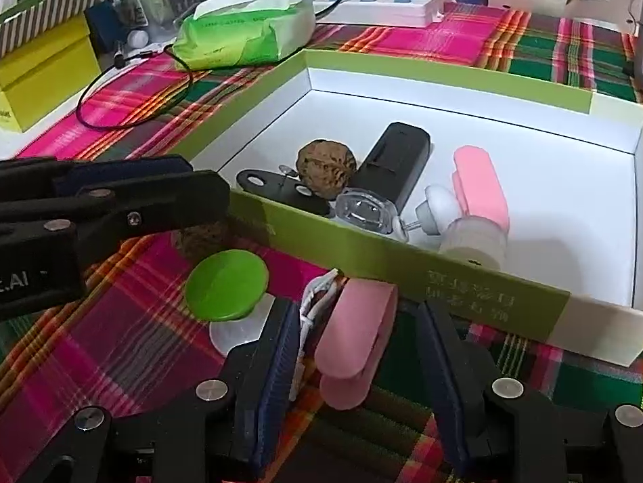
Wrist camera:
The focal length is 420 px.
Input: The pink oblong clip at (355, 339) is how far from the camera (cm)? Roughly is fine.
Output: approx. 13 cm
Input: Could you check which is nearer to the camera, the box at (584, 281) or the walnut at (324, 164)?
Output: the box
Input: Does the pink oblong clip at (355, 339) measure less than 3.8 cm from side to side? Answer yes or no.
Output: yes
Input: Length of the straight line joining the box at (584, 281) and the walnut at (324, 164) (cm)? Roughly is fine.
Output: approx. 13 cm
